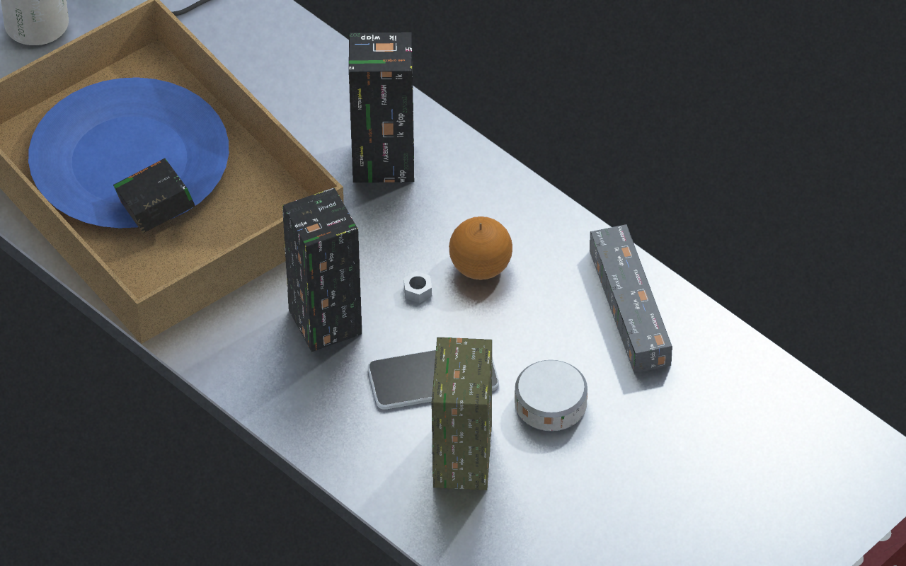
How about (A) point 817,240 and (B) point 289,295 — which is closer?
(B) point 289,295

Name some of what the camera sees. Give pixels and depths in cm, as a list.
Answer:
- box (381, 107): 463.0 cm
- nut (415, 281): 462.7 cm

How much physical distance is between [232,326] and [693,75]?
170.1 centimetres

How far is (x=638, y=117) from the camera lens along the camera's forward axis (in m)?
6.065

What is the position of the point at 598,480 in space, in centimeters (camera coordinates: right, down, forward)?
(16.8, 22.8, 444.7)

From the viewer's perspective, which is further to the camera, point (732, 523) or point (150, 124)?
point (150, 124)

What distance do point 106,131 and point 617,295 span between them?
692 mm

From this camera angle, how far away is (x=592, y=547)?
14.392 feet

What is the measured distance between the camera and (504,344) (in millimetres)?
4575

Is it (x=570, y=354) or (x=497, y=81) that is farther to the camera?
(x=497, y=81)

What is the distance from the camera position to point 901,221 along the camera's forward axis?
592.4cm

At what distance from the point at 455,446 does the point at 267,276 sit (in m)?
0.400

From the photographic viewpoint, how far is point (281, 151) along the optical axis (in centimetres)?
472.9

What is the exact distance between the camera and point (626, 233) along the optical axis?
4.634 m

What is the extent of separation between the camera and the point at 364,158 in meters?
4.701

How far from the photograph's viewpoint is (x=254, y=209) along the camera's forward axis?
470.7cm

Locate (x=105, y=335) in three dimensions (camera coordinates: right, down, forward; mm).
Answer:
(-523, 79, 5790)

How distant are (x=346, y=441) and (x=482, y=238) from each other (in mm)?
305
